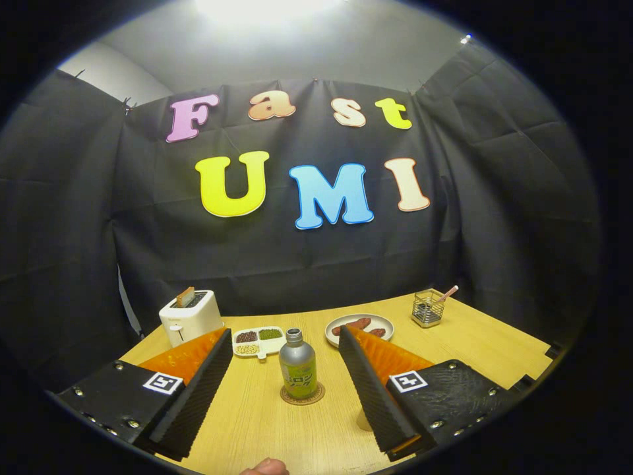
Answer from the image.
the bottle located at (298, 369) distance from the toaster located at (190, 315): 31.8 centimetres
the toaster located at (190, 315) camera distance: 42.5 centimetres
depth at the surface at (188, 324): 41.7 centimetres
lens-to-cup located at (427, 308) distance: 59.8 centimetres
